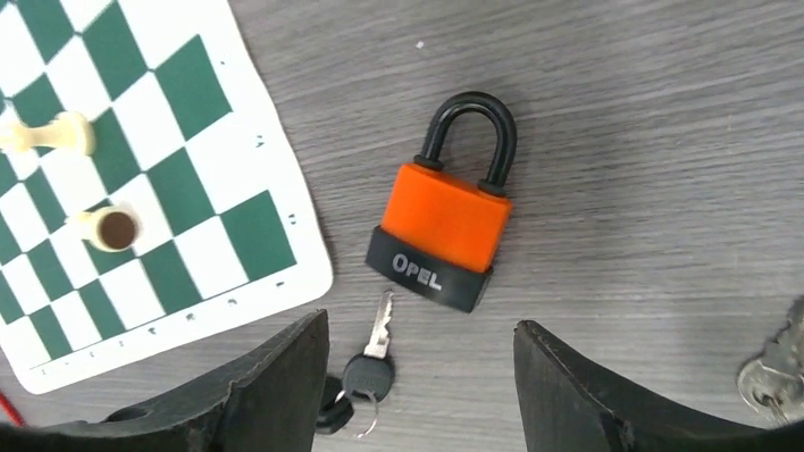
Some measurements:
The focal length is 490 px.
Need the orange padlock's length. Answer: Somewhere around 2.8 inches.
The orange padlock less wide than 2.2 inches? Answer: yes
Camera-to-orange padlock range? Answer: Roughly 6.7 inches from the viewpoint.
